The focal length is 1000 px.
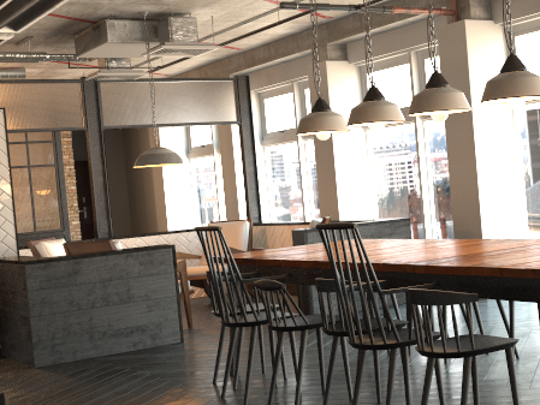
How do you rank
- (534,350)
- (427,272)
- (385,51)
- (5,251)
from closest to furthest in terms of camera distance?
(427,272)
(534,350)
(5,251)
(385,51)

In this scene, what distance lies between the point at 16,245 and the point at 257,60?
523 cm

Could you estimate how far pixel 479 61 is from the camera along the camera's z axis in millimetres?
9400

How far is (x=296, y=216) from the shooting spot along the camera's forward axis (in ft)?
45.8

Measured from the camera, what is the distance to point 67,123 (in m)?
12.7

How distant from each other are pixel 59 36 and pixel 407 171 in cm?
411

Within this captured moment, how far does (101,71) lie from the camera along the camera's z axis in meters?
12.4

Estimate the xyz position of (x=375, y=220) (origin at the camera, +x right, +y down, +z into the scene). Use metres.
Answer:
(1.05, 0.18, 9.82)

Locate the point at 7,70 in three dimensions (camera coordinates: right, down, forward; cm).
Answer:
(-307, -160, 1308)

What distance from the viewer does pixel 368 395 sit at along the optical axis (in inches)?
223

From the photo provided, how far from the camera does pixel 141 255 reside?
8.58 metres

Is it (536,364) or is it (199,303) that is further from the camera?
(199,303)

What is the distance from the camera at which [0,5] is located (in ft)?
25.9

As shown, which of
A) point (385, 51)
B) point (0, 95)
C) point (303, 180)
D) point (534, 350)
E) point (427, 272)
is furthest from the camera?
point (303, 180)

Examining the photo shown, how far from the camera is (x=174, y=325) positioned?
8681 mm

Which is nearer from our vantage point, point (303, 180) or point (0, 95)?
point (0, 95)

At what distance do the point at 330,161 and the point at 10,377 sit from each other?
516cm

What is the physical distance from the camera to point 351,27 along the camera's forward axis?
449 inches

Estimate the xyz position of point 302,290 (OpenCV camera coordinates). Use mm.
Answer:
(323, 807, 9335)

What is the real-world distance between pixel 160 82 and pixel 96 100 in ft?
2.72

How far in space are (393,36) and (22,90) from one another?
14.4ft

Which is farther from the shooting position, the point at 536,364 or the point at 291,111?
the point at 291,111

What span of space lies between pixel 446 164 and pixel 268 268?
4.82m
